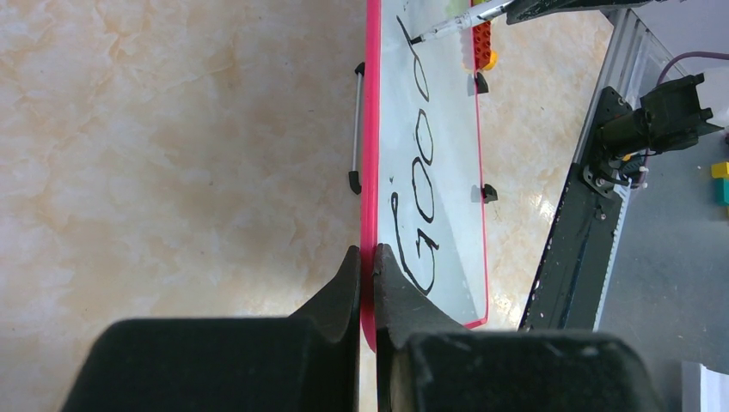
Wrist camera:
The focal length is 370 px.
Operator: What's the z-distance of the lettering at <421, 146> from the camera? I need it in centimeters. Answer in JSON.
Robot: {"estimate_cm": 22}
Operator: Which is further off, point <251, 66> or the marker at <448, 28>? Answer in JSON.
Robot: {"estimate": "point <251, 66>"}
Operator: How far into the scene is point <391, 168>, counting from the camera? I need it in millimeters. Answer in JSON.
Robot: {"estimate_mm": 171}
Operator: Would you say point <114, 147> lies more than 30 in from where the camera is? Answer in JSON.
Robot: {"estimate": false}
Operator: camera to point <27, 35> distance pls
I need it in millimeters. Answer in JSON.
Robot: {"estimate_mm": 305}
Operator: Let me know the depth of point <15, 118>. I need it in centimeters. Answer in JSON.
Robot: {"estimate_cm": 29}
